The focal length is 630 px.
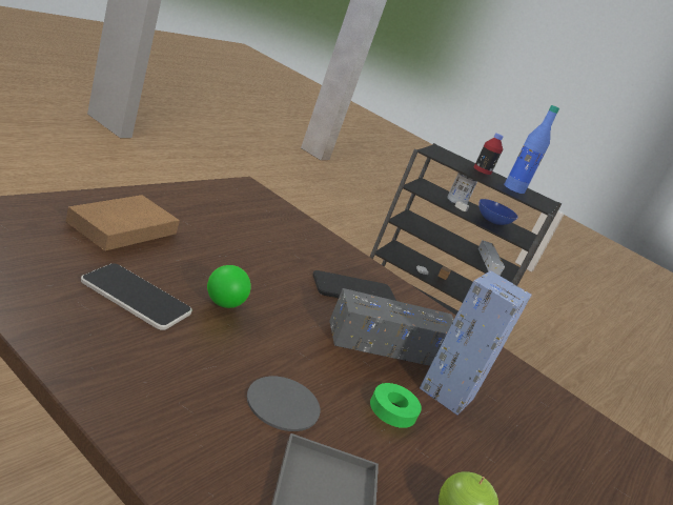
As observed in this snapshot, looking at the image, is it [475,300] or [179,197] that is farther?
[179,197]

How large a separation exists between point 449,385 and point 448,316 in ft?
0.52

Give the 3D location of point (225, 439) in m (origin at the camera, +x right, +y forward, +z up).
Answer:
(-0.131, 0.744, -0.220)

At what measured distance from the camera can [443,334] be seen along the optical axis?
101.3cm

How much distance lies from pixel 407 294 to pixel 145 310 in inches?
21.31

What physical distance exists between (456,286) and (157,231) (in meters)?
1.48

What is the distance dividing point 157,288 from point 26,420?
81.7 cm

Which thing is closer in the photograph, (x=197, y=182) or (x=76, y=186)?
(x=197, y=182)

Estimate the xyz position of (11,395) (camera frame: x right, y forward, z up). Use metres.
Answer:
(-0.810, 1.569, -0.354)

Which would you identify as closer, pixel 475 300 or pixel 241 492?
pixel 241 492

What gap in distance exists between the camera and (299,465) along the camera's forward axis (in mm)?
743

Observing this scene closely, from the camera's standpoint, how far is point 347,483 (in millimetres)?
745

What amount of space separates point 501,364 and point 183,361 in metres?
0.58

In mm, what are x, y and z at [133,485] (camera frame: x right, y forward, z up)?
(-208, 645, -238)

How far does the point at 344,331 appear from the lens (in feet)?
3.24

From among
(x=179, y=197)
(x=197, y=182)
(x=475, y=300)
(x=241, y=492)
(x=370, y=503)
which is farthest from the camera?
(x=197, y=182)

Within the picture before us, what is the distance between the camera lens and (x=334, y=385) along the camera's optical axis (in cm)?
90.7

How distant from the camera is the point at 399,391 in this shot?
0.91 metres

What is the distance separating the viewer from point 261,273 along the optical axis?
1121 millimetres

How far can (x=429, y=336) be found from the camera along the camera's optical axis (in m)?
1.01

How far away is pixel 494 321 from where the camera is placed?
88.5cm

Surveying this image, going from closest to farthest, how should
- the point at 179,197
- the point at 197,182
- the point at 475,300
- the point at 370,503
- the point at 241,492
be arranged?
the point at 241,492
the point at 370,503
the point at 475,300
the point at 179,197
the point at 197,182

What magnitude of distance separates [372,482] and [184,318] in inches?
14.22
